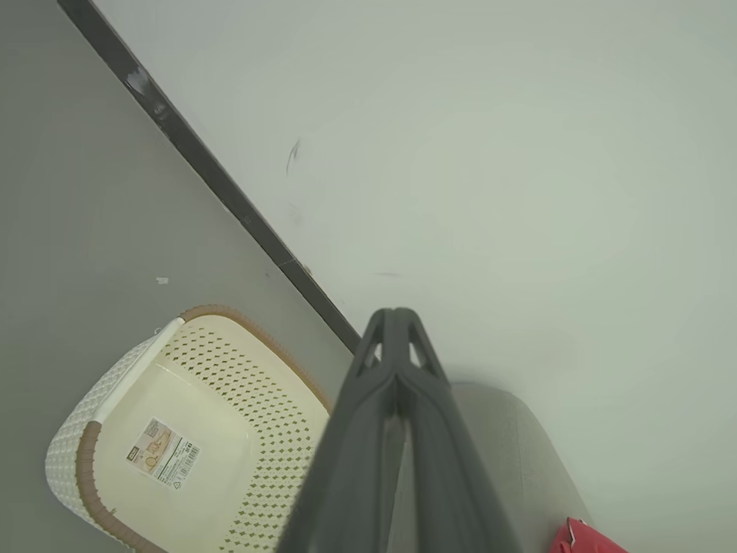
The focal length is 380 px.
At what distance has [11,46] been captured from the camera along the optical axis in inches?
17.40

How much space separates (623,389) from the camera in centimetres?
74.3

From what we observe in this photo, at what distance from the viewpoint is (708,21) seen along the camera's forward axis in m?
0.330

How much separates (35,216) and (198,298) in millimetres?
215

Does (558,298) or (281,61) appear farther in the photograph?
(558,298)

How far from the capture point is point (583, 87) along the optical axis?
42.0cm

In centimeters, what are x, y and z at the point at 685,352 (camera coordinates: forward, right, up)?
(62.9, 58.2, -14.1)

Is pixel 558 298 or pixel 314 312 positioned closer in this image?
pixel 558 298

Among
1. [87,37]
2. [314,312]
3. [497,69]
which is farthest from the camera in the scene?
[314,312]

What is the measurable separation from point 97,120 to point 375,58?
15.11 inches

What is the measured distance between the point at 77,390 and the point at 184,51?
1.462 ft

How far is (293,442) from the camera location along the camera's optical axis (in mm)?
531

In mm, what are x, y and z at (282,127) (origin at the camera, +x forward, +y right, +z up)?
(557, -125, 218)

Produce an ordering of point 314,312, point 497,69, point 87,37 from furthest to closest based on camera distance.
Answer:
point 314,312, point 87,37, point 497,69

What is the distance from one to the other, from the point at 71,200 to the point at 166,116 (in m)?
0.202

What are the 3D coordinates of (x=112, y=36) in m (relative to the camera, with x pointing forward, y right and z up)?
(0.521, -0.357, 0.334)

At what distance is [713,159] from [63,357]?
79.0 centimetres

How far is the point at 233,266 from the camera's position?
25.72 inches

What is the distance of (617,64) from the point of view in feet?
1.288

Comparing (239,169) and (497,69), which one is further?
(239,169)

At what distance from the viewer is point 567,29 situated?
0.388m

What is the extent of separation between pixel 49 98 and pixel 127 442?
428 millimetres

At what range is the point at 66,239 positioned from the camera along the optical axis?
1.479 ft
